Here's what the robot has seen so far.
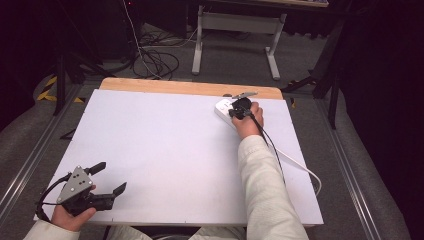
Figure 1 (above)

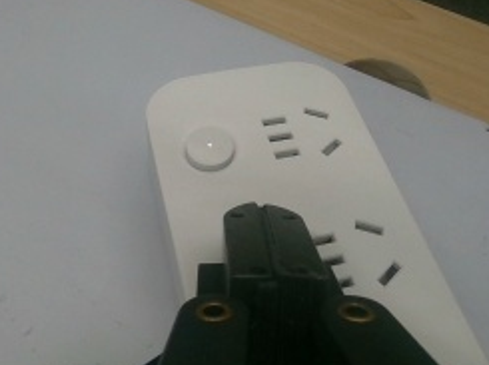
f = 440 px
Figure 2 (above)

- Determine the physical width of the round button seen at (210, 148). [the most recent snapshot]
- Approx. 15 mm
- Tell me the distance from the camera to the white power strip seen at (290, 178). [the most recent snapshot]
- Approx. 126 mm
